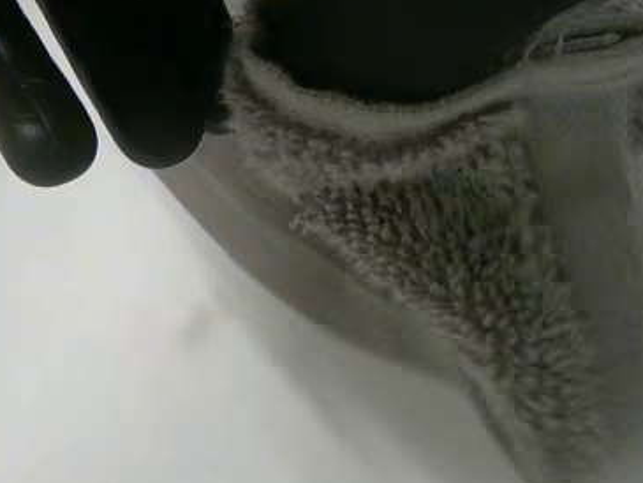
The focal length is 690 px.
**Question:** Estimate depth: the point at 141,455.
**Answer:** 10.7 in.

**Question:** Estimate depth: the point at 203,460.
**Answer:** 10.1 in.

**Question:** Estimate depth: the point at 265,355.
**Answer:** 10.1 in.

